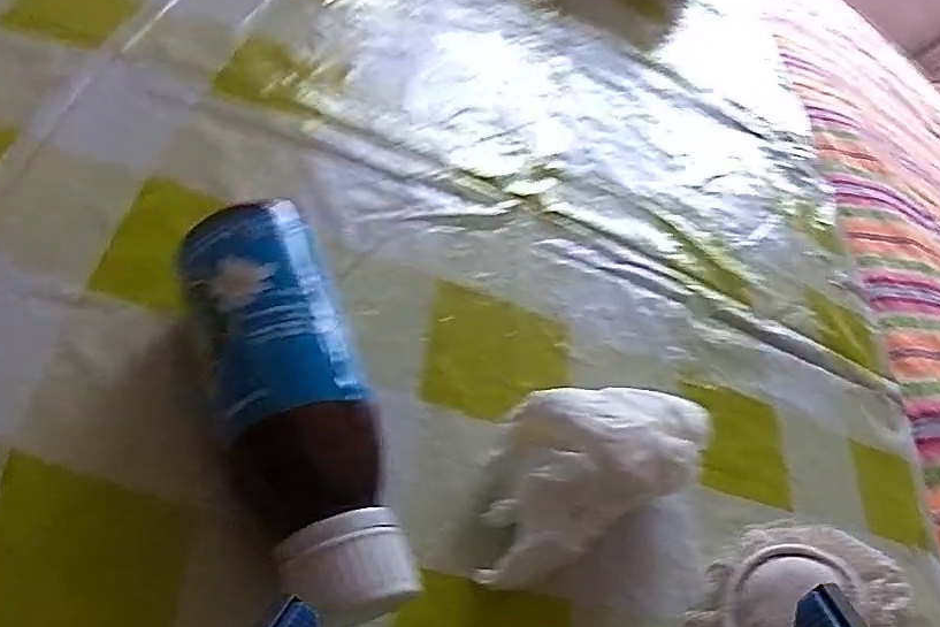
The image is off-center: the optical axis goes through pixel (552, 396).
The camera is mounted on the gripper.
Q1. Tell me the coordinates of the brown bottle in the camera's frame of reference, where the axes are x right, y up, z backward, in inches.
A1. (-2.4, 0.1, -6.1)

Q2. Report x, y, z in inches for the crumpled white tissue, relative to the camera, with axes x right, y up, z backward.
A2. (0.4, -0.7, -7.9)

